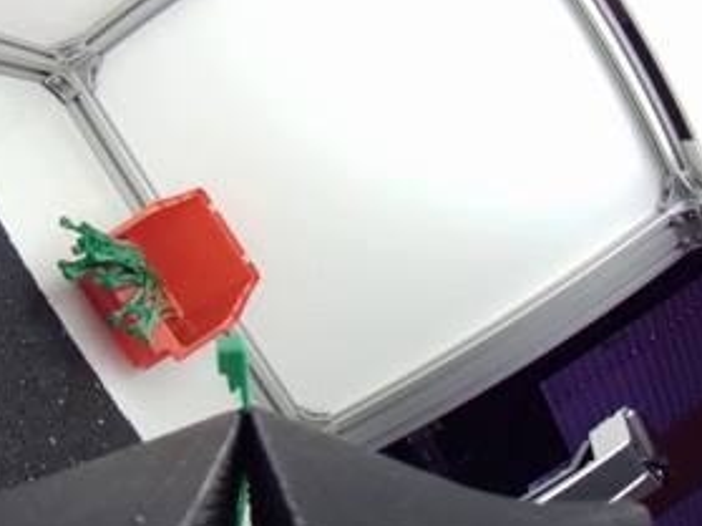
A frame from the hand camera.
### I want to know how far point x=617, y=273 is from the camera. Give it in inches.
Around 33 inches.

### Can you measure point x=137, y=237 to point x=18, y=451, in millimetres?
Around 334 millimetres.

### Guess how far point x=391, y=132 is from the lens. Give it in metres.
Around 0.82 metres.

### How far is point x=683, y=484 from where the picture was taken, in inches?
Around 88 inches.

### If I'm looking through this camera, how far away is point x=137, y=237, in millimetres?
Around 616 millimetres.

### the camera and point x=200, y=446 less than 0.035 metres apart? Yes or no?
No.

